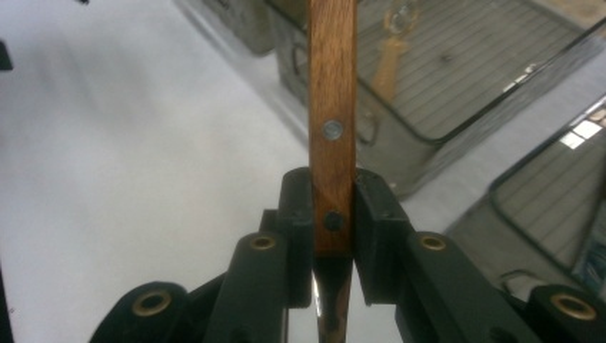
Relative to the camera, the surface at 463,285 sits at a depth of 0.05 metres.
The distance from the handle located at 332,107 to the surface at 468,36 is 0.27 metres.
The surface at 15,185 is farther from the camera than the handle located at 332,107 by 0.15 metres.
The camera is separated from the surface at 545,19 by 0.29 metres.
